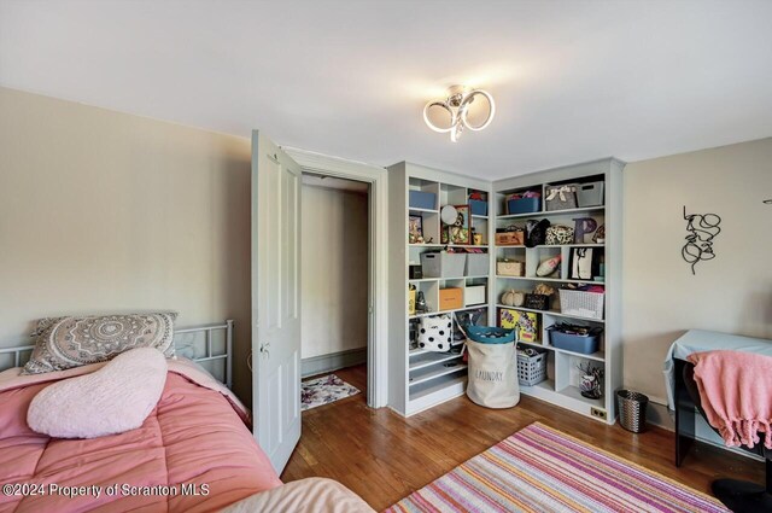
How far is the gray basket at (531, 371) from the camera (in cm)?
319.1
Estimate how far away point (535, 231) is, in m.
3.146
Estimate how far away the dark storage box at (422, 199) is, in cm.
298.4
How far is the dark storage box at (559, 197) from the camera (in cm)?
298.6
